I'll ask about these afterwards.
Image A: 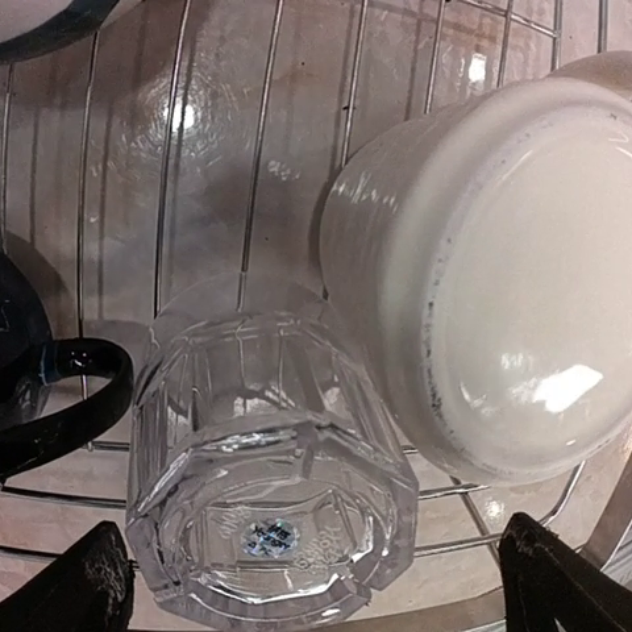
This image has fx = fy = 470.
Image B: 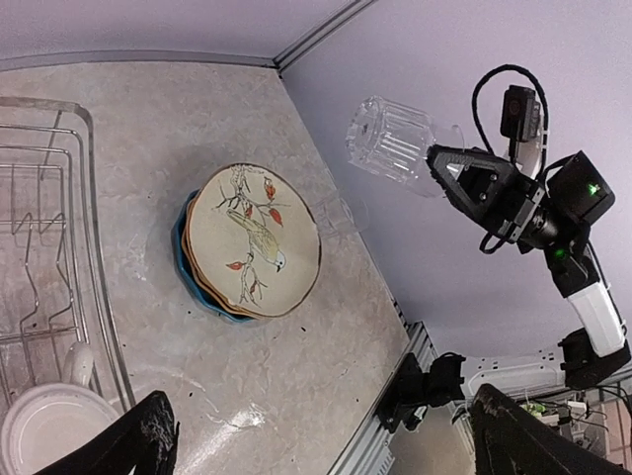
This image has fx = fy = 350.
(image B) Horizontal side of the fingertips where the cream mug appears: left
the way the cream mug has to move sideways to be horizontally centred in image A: left.
